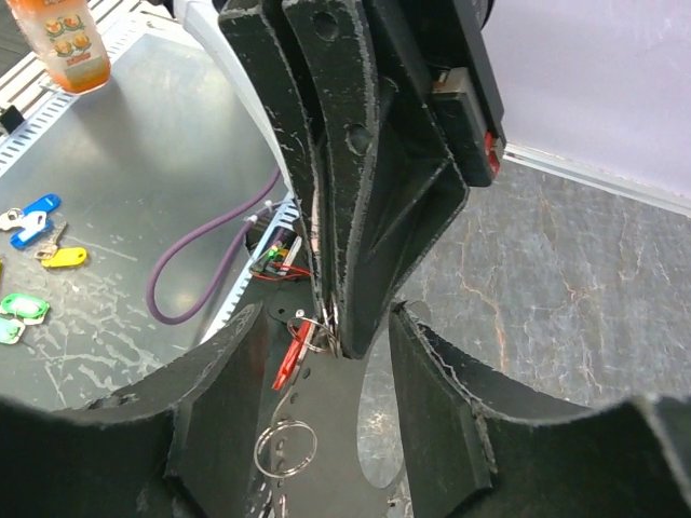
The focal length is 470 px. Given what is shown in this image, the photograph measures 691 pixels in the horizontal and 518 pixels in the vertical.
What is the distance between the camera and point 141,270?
0.508m

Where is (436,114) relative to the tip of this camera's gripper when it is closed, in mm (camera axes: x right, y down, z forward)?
(36, -65, 8)

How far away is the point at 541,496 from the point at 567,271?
1.783 ft

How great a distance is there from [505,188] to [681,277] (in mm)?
222

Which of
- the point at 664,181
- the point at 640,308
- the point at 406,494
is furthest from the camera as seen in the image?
the point at 664,181

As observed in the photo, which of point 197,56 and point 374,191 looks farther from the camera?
point 197,56

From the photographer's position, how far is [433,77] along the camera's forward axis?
15.6cm

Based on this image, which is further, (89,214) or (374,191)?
(89,214)

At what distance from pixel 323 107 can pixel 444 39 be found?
1.76 inches

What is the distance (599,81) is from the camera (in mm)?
578

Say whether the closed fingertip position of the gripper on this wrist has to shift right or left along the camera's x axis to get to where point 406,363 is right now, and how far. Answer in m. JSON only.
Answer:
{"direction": "right", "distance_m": 0.021}

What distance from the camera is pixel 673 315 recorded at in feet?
1.709

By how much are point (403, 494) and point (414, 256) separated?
31.7 cm

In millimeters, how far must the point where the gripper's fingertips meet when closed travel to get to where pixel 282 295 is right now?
354

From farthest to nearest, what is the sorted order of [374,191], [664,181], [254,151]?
1. [664,181]
2. [254,151]
3. [374,191]

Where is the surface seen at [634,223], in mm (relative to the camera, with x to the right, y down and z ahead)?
(355, -43, 581)

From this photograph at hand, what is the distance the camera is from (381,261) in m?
0.172

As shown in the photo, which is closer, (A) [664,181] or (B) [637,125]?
(B) [637,125]

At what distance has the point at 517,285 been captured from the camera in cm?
52.8

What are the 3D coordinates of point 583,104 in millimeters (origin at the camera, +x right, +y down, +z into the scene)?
(308, -201, 611)

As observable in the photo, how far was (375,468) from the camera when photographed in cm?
42.6

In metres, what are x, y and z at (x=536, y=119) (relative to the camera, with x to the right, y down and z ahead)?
(0.264, -0.194, 0.655)

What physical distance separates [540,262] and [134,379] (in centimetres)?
45.6

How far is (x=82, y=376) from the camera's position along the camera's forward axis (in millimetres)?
446

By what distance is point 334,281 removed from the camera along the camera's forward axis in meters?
0.164

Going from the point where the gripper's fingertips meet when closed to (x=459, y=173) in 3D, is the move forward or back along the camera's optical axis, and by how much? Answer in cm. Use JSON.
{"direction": "forward", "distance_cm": 2.8}

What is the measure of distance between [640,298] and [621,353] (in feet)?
0.251
